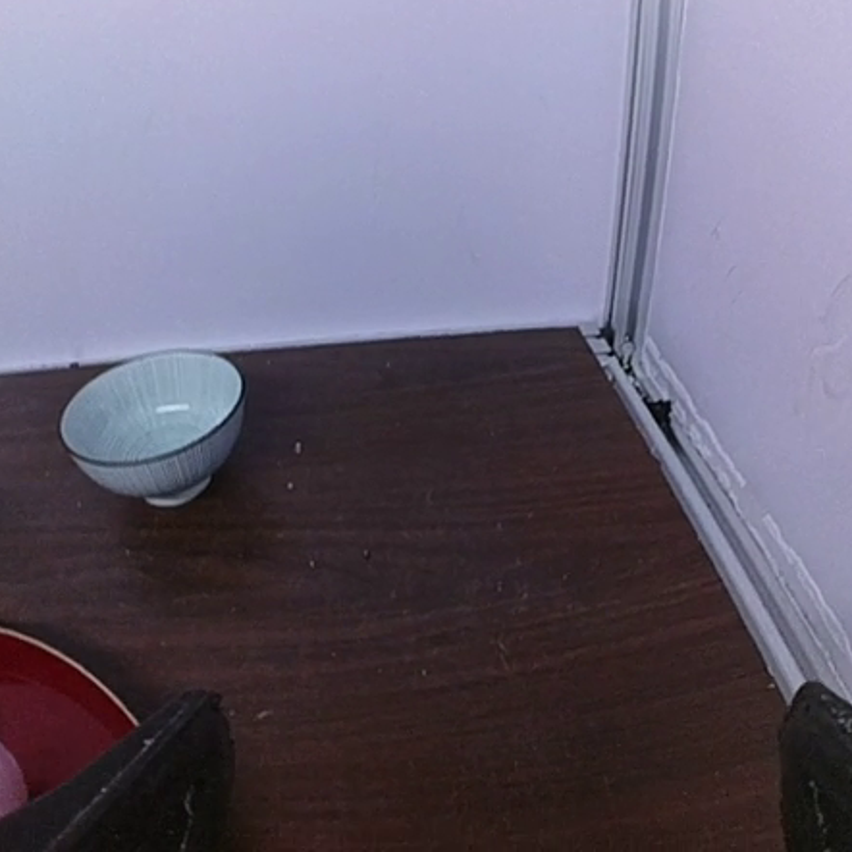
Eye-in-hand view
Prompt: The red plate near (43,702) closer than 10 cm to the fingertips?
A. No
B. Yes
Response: A

